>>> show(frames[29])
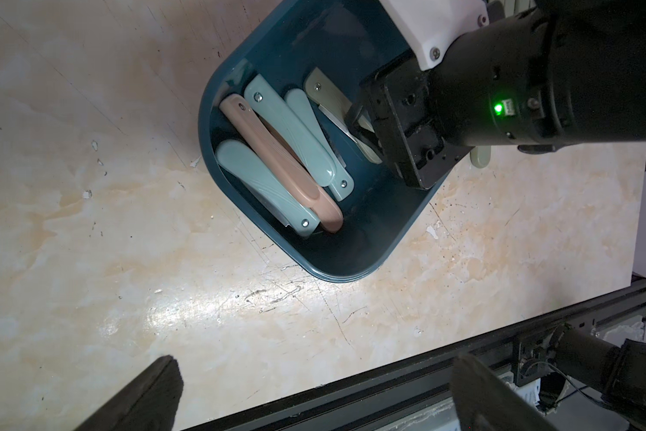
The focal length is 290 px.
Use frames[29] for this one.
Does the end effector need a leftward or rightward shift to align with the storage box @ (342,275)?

Right.

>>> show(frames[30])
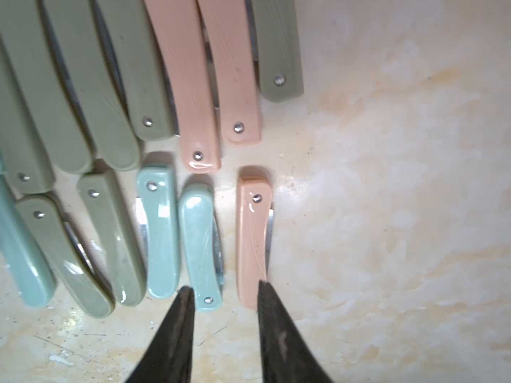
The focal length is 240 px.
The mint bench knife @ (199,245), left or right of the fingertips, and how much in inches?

0.8 in left.

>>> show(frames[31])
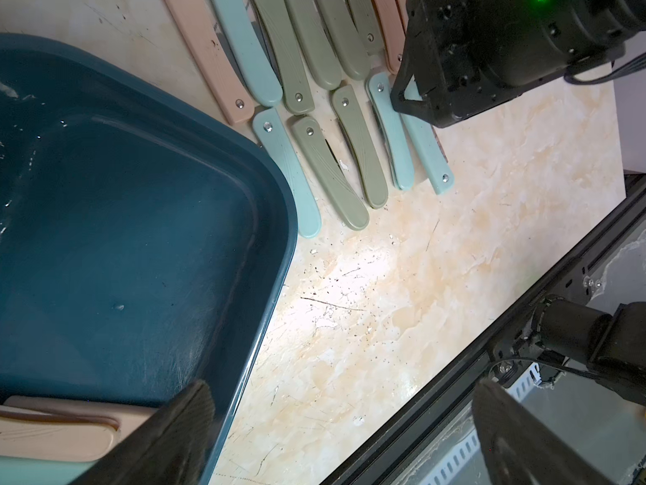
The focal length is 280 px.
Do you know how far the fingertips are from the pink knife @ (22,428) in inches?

7.5 in.

